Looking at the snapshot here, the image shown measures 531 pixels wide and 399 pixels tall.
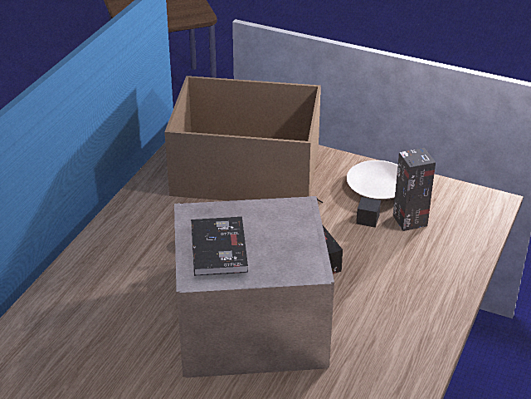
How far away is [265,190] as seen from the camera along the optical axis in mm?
2798

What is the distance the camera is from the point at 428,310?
248.6 centimetres

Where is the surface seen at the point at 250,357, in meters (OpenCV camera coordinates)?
(-0.033, 0.360, 2.287)

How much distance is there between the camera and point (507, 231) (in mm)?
2730

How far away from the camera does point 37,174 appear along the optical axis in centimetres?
260.1

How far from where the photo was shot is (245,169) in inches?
108.73

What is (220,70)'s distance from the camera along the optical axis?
493.4 cm

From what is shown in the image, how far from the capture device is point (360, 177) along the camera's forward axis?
2.912 m

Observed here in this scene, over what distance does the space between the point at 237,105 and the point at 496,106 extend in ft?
2.657

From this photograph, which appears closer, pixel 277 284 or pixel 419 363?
pixel 277 284

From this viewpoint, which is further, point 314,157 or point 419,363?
point 314,157

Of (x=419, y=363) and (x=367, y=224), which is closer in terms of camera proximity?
(x=419, y=363)

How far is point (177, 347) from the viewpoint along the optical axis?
2386 millimetres

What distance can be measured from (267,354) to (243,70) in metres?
1.401

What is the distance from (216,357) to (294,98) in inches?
37.66

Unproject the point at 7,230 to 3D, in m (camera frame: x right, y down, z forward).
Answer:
(-0.657, 0.079, 2.536)

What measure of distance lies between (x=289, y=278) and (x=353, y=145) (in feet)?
4.308
